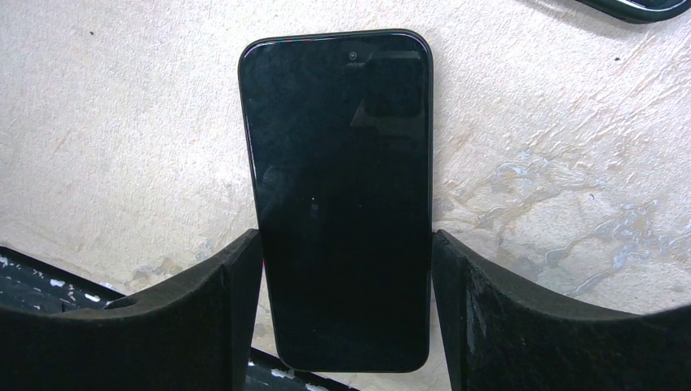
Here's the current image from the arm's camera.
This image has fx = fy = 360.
Question: which is deeper point <314, 85> or point <118, 238>
Answer: Point <118, 238>

Question: Does the camera see point <26, 265> at a greater distance than the phone at <338, 204>? Reply YES or NO.
Answer: YES

Question: Of point <298, 355> and point <324, 88>, which sits deeper in the scene?
Answer: Point <298, 355>

Question: What is the depth value of point <529, 257> (cm)?
Answer: 14.9 cm

